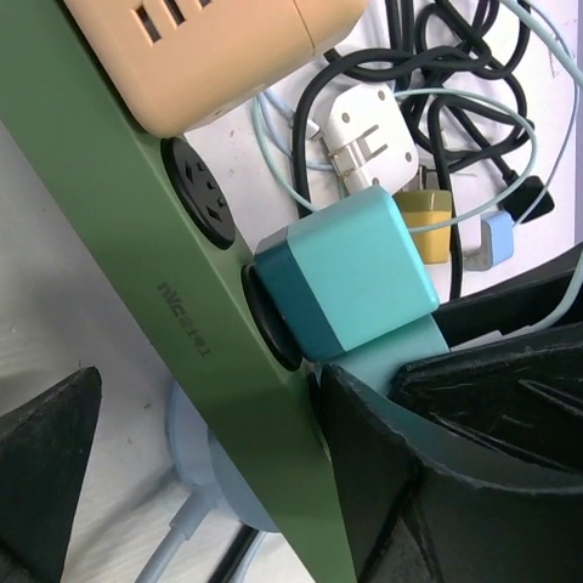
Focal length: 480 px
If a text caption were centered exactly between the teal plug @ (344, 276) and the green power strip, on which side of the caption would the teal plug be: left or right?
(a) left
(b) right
b
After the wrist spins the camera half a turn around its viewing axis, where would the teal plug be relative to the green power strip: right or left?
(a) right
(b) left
b
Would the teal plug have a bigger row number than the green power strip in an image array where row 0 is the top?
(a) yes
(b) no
a
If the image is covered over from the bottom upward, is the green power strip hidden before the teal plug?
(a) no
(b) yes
a
